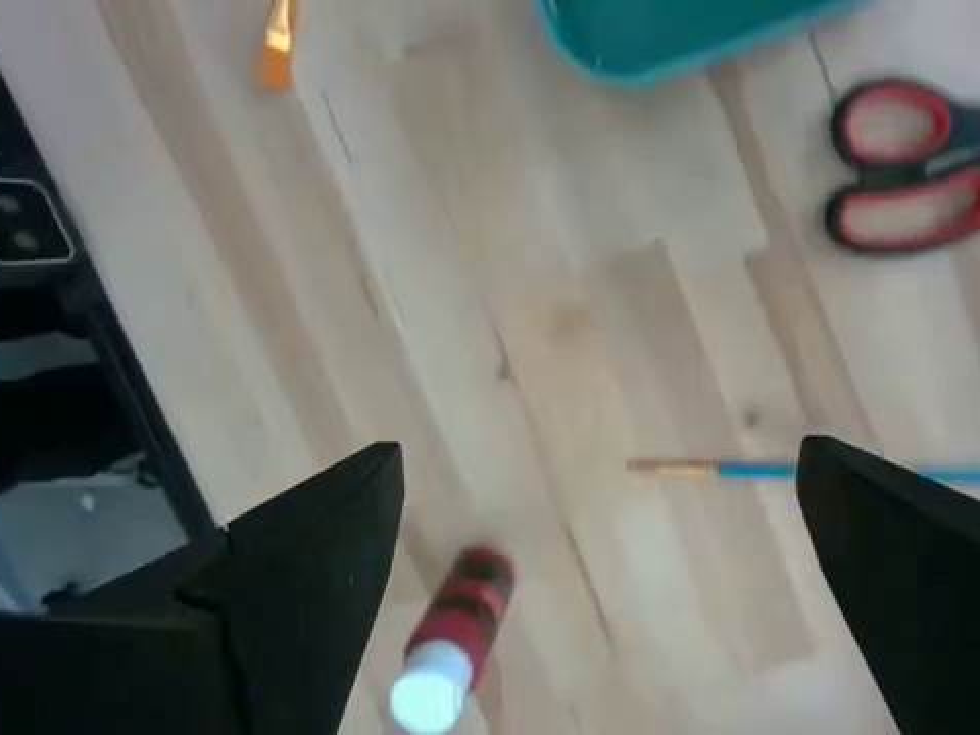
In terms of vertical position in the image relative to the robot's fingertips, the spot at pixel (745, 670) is further down.
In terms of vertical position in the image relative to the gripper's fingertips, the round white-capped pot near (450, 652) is further down.
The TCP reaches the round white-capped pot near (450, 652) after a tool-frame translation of 5.1 cm left, 14.1 cm down and 10.5 cm forward.
